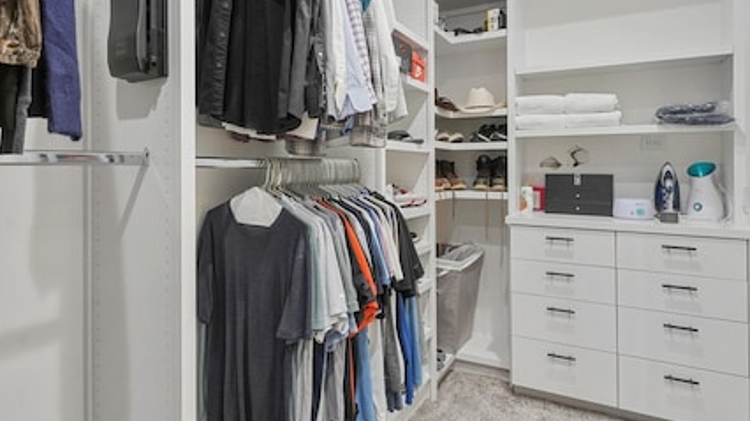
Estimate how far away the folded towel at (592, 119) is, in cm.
236.6
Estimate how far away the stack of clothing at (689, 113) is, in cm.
210.9
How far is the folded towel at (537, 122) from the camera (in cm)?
246.5
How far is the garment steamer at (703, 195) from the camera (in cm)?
225.2
